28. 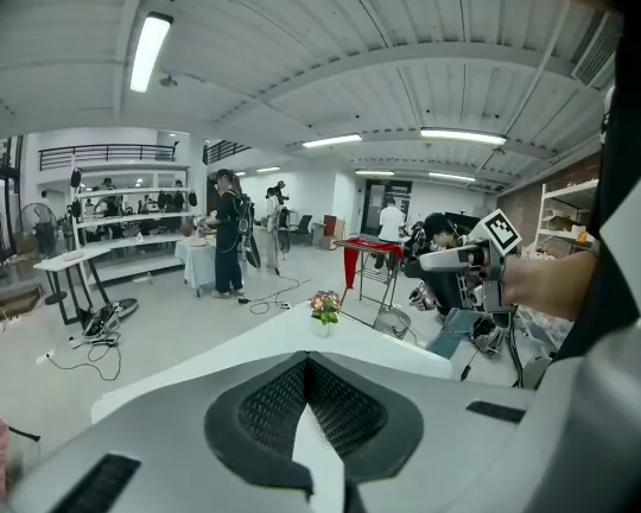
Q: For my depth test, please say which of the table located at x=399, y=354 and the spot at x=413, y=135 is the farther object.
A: the spot at x=413, y=135
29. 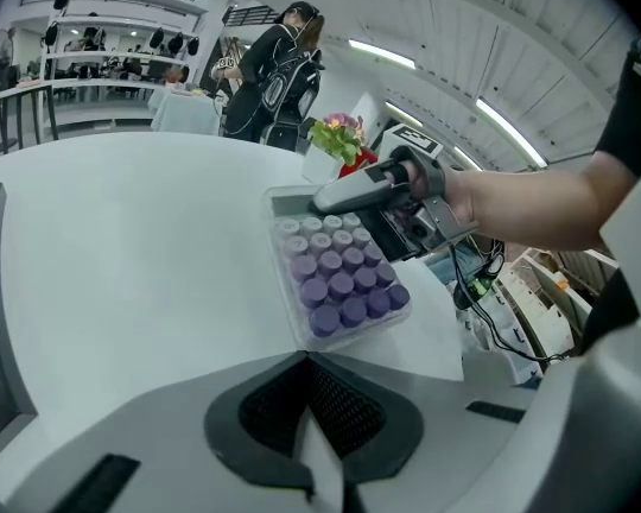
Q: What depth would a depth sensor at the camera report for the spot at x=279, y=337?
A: 12 cm
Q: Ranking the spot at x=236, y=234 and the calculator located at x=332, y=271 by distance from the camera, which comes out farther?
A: the spot at x=236, y=234
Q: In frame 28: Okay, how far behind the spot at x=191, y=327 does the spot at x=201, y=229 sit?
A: 139 cm
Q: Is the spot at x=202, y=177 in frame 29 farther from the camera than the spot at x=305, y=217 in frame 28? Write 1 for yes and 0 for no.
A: 0
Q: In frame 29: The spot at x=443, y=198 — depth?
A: 17 cm
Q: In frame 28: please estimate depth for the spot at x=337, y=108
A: 256 cm
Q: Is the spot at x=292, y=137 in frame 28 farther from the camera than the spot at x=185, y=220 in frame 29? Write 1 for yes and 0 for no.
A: 1
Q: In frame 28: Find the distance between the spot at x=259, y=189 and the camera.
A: 590 cm
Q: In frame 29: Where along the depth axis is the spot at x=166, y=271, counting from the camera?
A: 10 cm
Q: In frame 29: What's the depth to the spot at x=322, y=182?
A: 36 cm
